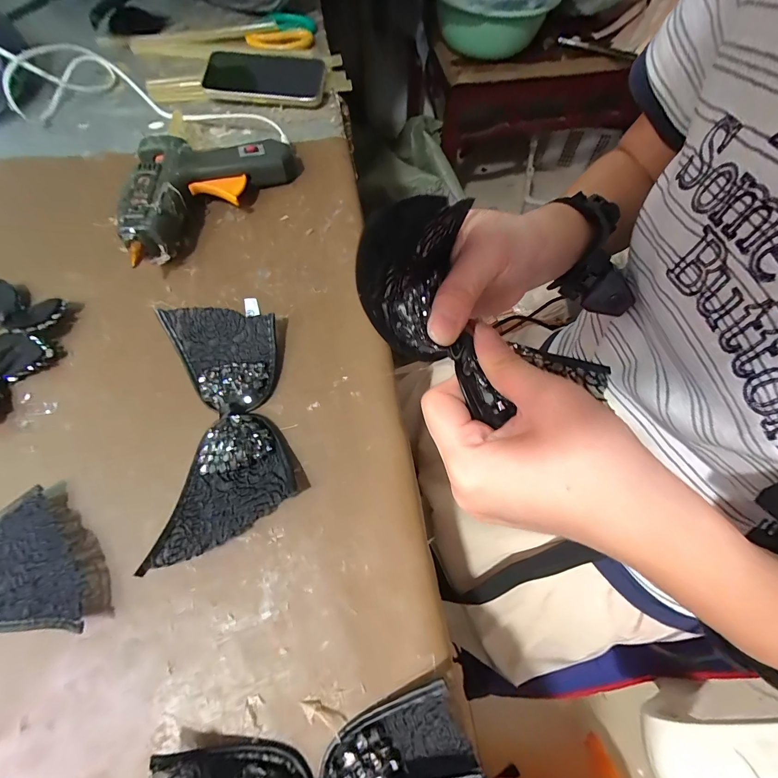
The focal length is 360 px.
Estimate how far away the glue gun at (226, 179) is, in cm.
38.2
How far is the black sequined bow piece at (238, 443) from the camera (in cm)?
28.4
